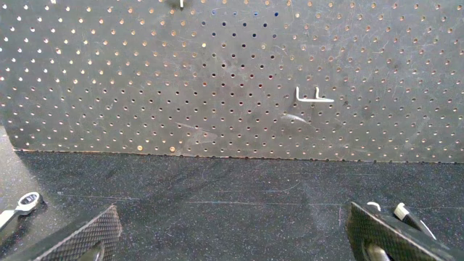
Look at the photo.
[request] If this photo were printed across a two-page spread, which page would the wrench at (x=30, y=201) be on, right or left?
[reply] left
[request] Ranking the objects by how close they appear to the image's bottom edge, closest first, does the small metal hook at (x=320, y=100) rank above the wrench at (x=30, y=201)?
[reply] no
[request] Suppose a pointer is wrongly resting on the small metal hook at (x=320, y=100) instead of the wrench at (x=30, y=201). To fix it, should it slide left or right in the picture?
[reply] left
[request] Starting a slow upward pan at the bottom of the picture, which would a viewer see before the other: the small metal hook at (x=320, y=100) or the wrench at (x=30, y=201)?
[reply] the wrench
